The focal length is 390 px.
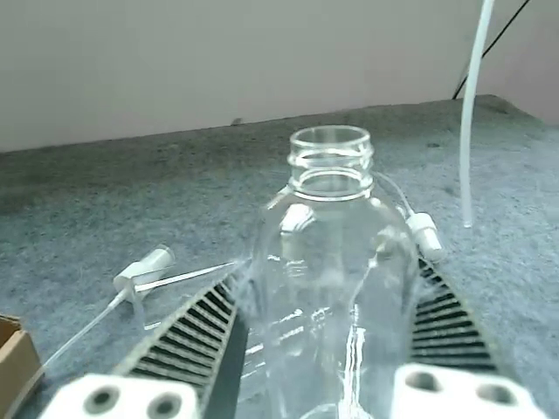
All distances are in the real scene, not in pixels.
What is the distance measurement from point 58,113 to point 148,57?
10.7cm

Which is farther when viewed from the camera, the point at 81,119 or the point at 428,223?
the point at 81,119

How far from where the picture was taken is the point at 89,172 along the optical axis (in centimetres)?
37.9

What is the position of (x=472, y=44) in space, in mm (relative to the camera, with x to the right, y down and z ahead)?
(296, -253, 607)

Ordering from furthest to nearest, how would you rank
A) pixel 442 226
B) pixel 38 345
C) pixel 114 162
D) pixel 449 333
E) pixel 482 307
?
pixel 114 162 → pixel 442 226 → pixel 482 307 → pixel 38 345 → pixel 449 333

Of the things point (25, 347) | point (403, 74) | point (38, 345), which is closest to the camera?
point (25, 347)

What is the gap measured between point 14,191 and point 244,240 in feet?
0.683

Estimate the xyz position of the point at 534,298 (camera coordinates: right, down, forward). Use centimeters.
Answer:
(19.1, 6.7, 29.5)

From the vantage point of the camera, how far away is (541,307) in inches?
11.37

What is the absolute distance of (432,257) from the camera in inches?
12.36

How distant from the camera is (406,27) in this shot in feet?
1.752

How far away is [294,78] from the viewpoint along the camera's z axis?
1.645 ft

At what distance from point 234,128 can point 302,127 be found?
8.7 cm

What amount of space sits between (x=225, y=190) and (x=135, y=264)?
133 mm

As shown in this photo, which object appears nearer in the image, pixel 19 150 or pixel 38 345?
pixel 38 345

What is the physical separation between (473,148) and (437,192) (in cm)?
14.3

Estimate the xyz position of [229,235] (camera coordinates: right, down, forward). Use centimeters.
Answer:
(-4.1, 2.2, 32.4)

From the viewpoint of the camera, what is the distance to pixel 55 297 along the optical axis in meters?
0.258

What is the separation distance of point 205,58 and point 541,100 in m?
0.688

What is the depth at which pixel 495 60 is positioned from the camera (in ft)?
2.140

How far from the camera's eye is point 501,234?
36.0 cm

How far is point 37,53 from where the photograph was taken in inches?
14.36
